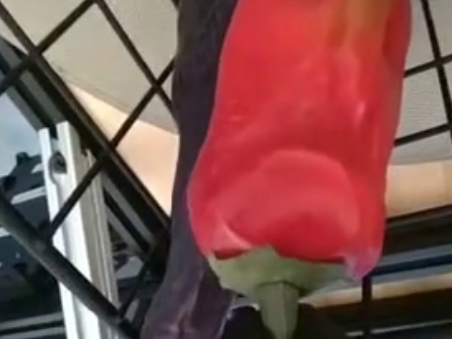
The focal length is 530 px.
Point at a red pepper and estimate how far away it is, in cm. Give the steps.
Location: (287, 177)
Endpoints: (215, 103), (396, 128)
Size in the image = sqrt((396 - 215)^2 + (128 - 103)^2) = 183 px
Real size: about 3.5 cm
Depth = focal length * real size / size in the image = 530 * 3.5 / 183 = 10.1 cm
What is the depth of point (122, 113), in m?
0.241
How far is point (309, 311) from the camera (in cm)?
9.6
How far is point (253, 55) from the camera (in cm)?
9.8
